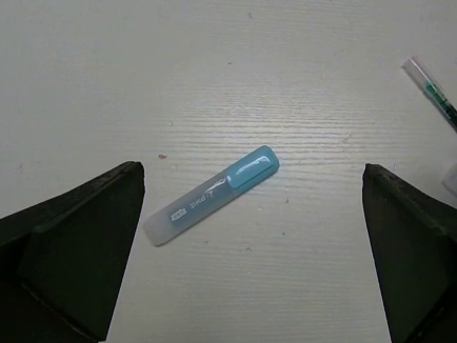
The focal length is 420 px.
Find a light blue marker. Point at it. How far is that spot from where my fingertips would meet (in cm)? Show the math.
Where the fingertips would meet: at (250, 172), depth ≈ 14.9 cm
Light blue marker: at (214, 196), depth ≈ 33.0 cm
Forward = object depth - fingertip depth = 33.0 - 14.9 = 18.1 cm
Right of the fingertips ≈ -3.6 cm
Down from the fingertips ≈ 3.9 cm
Distance = √(forward² + right² + down²) = √(18.1² + (-3.6)² + 3.9²) = 18.9 cm
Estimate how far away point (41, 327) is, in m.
0.08
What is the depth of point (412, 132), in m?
0.37
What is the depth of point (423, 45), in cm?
39.1
